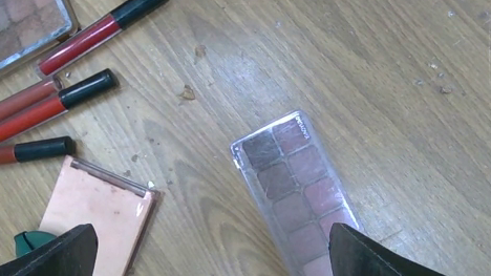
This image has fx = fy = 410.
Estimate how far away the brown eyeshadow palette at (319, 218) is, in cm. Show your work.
Actual size ~ 5.0 cm
Edges: (274, 241), (349, 204)
Size in the image = sqrt((349 - 274)**2 + (241 - 204)**2) = 84 px
Distance from the camera = focal length * actual size / size in the image = 410 * 5.0 / 84 = 24.4 cm
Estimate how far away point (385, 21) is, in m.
0.25
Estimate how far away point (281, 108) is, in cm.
26.1
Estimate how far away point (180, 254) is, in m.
0.27
